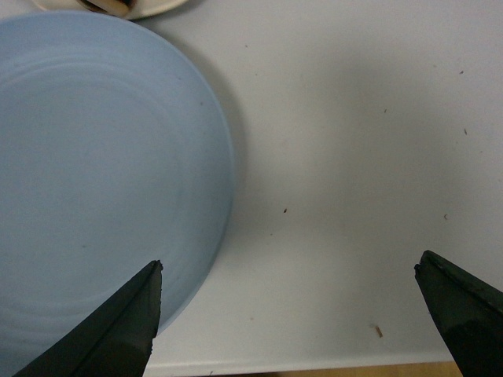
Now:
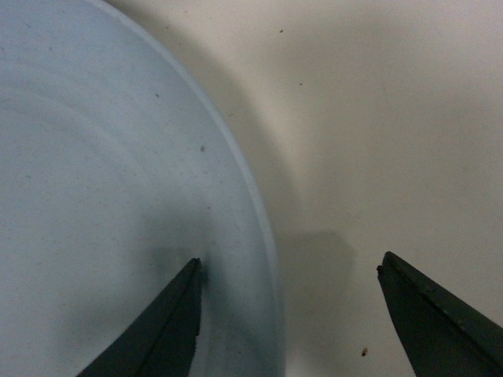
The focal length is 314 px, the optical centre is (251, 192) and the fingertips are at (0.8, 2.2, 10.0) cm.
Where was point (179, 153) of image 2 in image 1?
[189, 107]
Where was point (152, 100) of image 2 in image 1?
[177, 81]
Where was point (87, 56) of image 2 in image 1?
[144, 60]
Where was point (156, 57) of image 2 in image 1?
[180, 60]
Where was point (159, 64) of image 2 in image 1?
[181, 63]
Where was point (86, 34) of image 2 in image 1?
[145, 49]
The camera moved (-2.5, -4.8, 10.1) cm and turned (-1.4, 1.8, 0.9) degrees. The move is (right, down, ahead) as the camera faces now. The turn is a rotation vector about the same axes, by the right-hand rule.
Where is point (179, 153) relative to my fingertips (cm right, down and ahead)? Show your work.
Match in image 1: (189, 107)
Lens distortion: small
Corrected for the turn = (189, 107) rotated by (1.4, -1.8, -0.9) degrees = (177, 99)
Disparity in y = 99 - 153 = -54 px
Pixels from centre = 99 - 192 = -93 px
Depth = (focal length × move down - pixels from centre × move ahead) / disparity = (314 × (-4.8) - (-93) × 10.1) / (-54) = (-1507.2 - (-939.3)) / (-54) = -567.9 / (-54) = 10.5 cm
Right of the camera = (x - centre x) × depth / focal length = (179 - 251) × 10.5 / 314 = -2.4 cm
Down from the camera = (y - centre y) × depth / focal length = (153 - 192) × 10.5 / 314 = -1.3 cm
Offset = (right, down, depth) - fingertips = (-2.4, -1.3, 10.5) - (0.8, 2.2, 10.0) = (-3.2, -3.5, 0.5) cm
Is that point where the fingertips would close? no
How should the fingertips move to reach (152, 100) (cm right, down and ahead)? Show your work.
Match in image 1: (177, 81)
Lens distortion: small, but the parallax is too slight for a reliable depth
Depth ≈ 10.4 cm
Right of the camera = (x - centre x) × depth / focal length = (152 - 251) × 10.4 / 314 = -3.3 cm
Down from the camera = (y - centre y) × depth / focal length = (100 - 192) × 10.4 / 314 = -3.0 cm
Offset = (right, down, depth) - fingertips = (-3.3, -3.0, 10.4) - (0.8, 2.2, 10.0) = (-4.1, -5.2, 0.4) cm
Is that point where the fingertips would close? no
